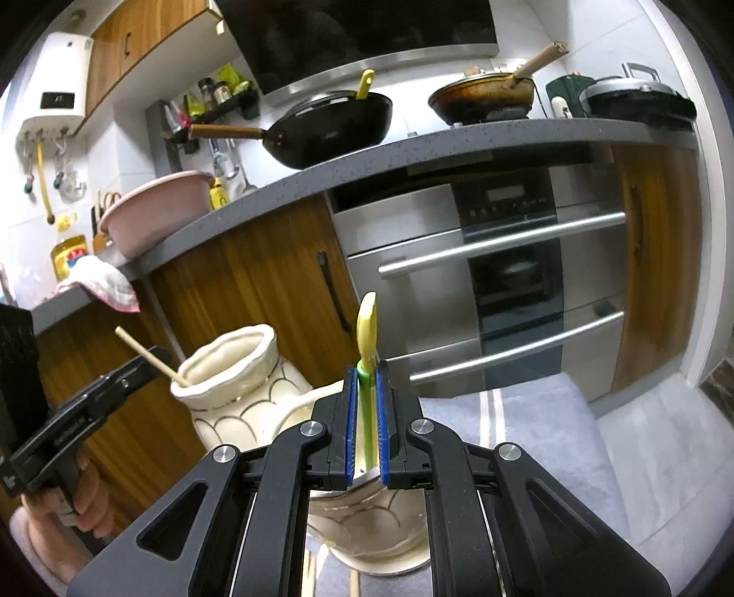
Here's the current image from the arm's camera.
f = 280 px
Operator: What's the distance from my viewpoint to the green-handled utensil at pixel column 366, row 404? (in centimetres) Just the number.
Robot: 11.4
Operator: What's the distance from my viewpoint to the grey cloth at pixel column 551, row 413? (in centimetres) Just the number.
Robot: 20.8
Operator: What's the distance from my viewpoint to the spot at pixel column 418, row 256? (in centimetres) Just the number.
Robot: 46.2
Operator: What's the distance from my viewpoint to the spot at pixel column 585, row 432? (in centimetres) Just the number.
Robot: 17.1
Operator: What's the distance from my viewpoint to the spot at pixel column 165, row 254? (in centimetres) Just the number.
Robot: 46.6
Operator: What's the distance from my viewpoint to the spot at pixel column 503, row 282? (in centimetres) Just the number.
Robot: 46.5
